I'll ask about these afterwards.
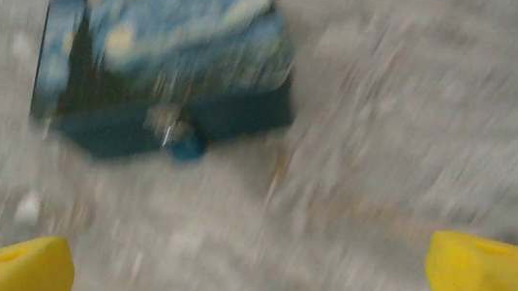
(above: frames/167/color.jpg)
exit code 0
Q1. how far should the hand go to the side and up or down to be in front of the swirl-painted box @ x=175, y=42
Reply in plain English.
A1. 47 millimeters to the left and 5 millimeters up, then it's aligned.

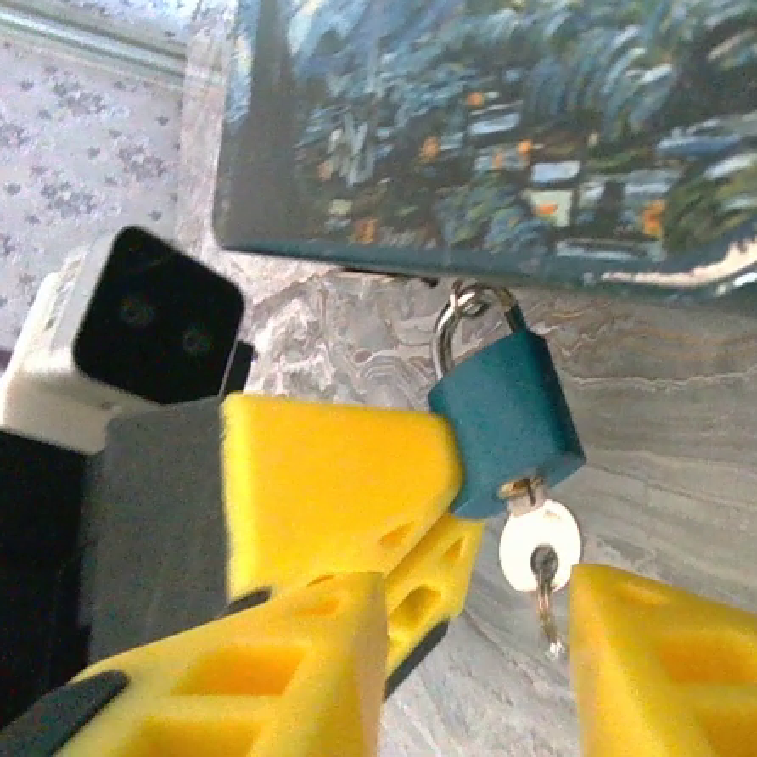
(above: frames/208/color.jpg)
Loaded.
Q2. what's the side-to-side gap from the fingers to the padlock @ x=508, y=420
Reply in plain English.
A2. 5 millimeters to the right or so.

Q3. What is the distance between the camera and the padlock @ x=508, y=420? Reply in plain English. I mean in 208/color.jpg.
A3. Roughly 107 millimeters from the viewpoint.

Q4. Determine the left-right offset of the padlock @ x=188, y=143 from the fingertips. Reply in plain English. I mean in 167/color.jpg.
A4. My estimate is 41 millimeters to the left.

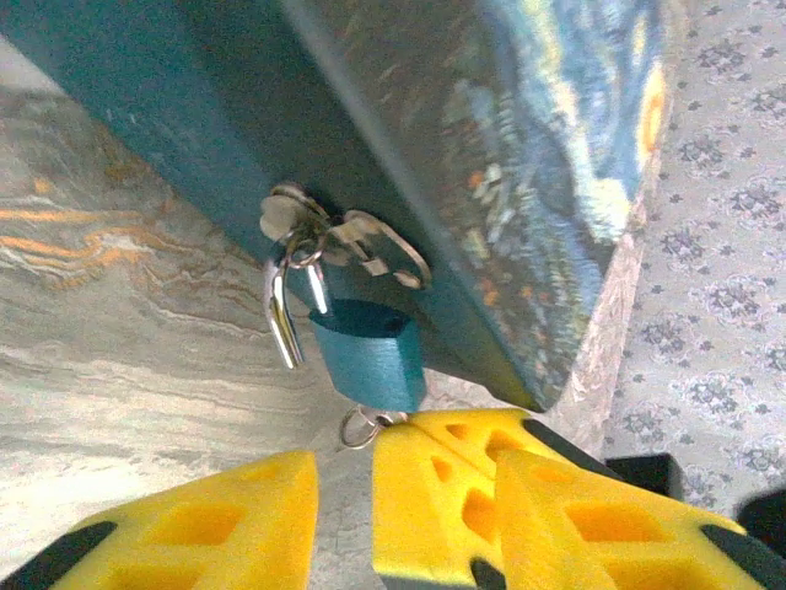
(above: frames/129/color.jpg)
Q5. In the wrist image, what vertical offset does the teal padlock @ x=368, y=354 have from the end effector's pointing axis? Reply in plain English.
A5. Just 17 millimeters up.

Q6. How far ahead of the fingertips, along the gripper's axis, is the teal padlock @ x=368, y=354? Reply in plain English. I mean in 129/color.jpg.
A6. Estimated 17 millimeters.

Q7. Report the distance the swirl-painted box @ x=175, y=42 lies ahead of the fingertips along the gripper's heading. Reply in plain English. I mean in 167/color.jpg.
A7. Approx. 180 millimeters.

